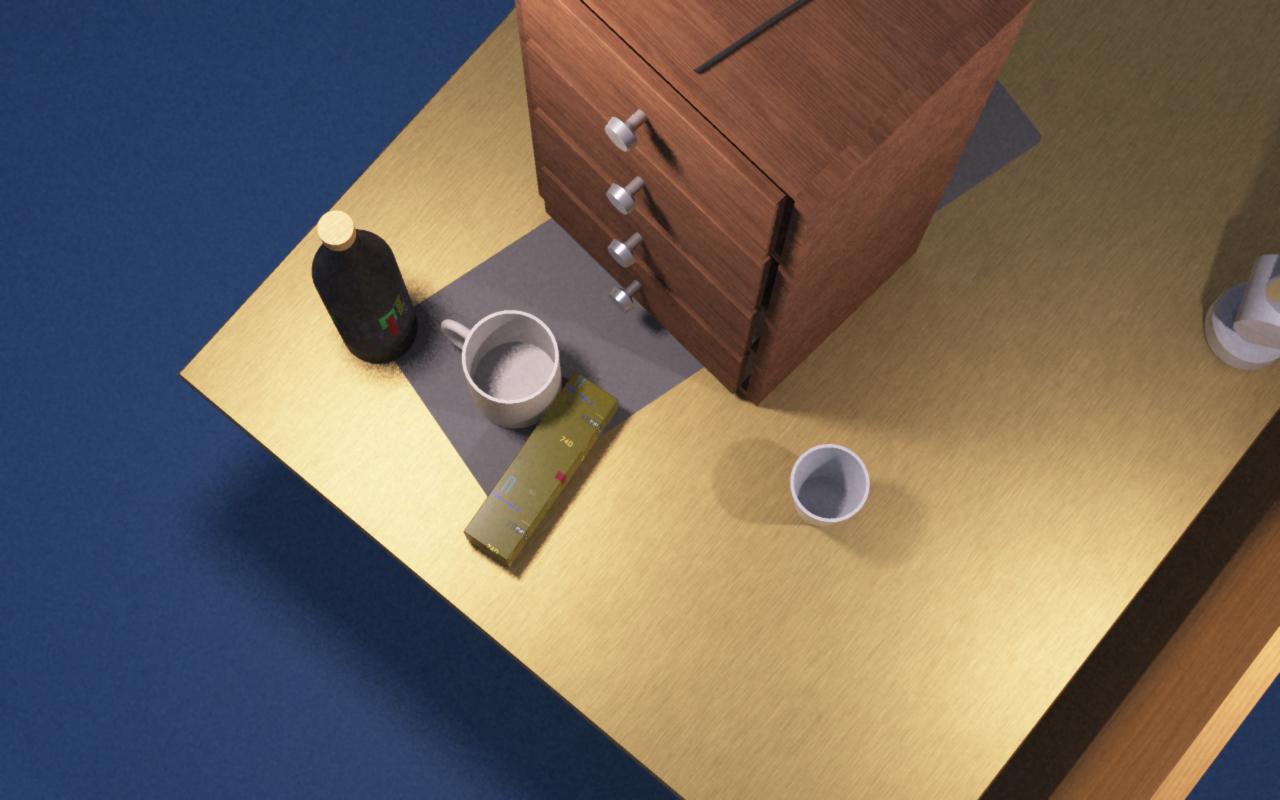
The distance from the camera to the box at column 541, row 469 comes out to 1.84m.
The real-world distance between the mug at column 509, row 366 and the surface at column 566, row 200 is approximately 0.18m.
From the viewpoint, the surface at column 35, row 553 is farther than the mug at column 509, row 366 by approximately 0.57m.
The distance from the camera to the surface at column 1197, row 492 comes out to 1.88m.
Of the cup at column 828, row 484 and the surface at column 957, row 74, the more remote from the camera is the cup at column 828, row 484.
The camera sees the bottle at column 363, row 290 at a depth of 1.71m.
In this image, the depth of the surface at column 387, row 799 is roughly 2.41m.
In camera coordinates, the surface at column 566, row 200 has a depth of 1.82m.
